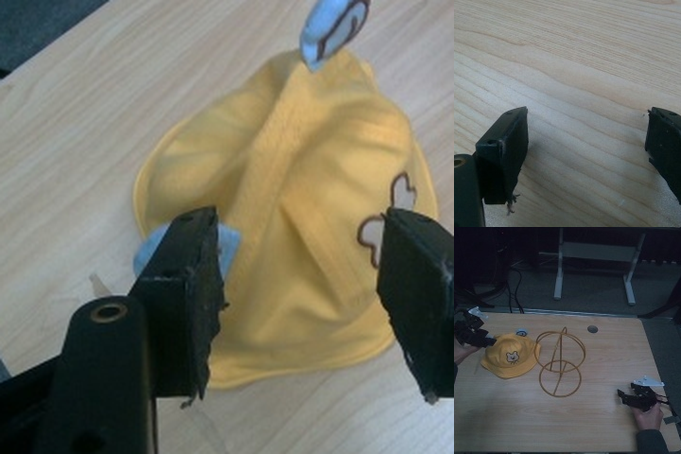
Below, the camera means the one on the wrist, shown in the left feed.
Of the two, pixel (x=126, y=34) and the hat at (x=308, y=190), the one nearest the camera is the hat at (x=308, y=190).
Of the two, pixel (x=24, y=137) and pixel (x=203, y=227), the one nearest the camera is pixel (x=203, y=227).
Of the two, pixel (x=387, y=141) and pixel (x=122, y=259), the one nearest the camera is pixel (x=387, y=141).
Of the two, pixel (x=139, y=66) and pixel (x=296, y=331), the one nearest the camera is pixel (x=296, y=331).
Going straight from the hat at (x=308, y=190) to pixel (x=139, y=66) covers 228 mm.
